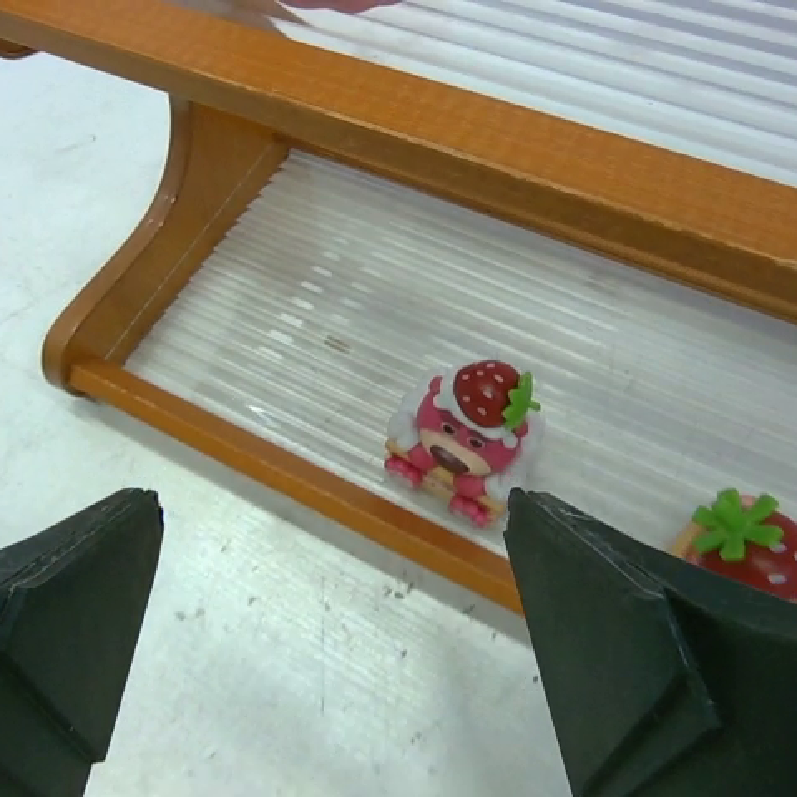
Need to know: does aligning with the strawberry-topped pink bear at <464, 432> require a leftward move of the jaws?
no
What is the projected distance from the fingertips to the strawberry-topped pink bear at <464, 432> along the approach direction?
4.5 cm
